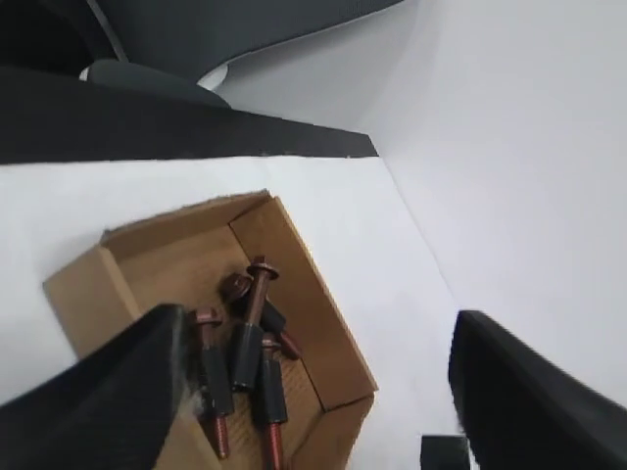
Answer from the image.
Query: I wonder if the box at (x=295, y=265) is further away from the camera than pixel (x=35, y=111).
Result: yes
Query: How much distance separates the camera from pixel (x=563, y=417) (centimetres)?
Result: Around 7.3 centimetres.
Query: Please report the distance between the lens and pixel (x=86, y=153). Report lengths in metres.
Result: 0.245 metres.
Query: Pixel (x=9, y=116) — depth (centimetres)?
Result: Looks like 21.8 centimetres.
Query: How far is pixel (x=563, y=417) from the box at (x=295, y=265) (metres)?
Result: About 0.240 metres apart.
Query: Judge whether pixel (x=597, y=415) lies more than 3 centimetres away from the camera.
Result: yes
